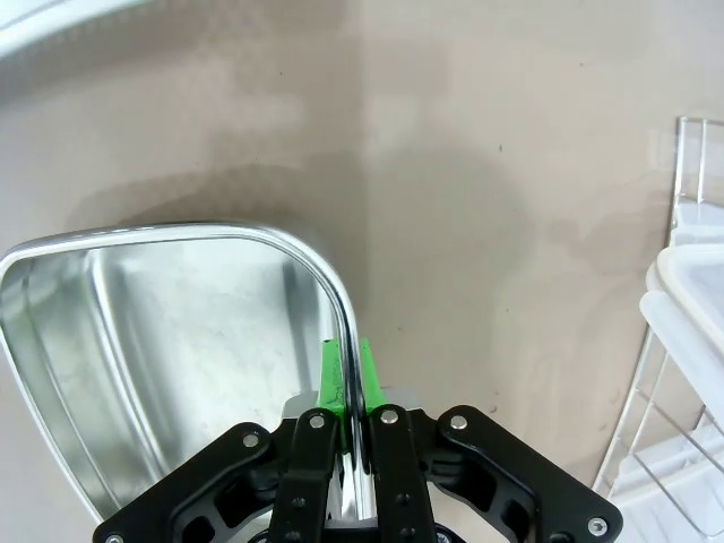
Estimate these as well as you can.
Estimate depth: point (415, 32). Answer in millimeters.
About 132 millimeters from the camera.
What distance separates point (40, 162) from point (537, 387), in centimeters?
approx 26.1 centimeters
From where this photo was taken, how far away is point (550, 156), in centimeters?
About 15.0 centimeters.
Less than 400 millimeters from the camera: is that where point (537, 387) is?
Yes.
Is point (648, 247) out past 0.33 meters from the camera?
No.
